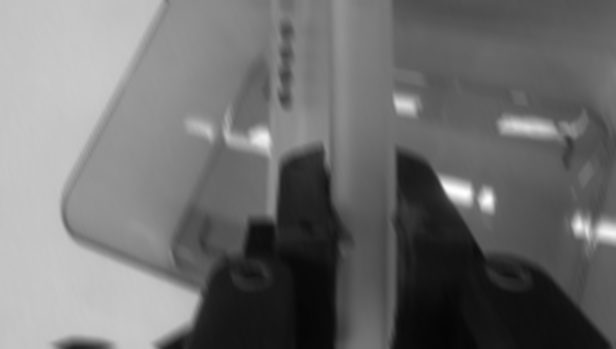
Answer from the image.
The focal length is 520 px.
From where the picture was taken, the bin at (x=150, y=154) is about 282 mm away.
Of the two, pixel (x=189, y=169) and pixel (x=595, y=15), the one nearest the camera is pixel (x=595, y=15).
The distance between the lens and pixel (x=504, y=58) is 311 mm.
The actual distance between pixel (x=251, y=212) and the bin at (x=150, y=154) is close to 71 mm.
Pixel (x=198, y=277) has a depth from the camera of 311 mm.
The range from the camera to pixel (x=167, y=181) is 302 mm.
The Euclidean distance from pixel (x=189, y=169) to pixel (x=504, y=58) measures 201 mm.
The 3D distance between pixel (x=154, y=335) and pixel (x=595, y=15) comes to 285 mm.
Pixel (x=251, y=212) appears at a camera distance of 319 mm.
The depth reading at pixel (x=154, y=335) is 307 mm.
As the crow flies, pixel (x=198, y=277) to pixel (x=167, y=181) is 61 mm.
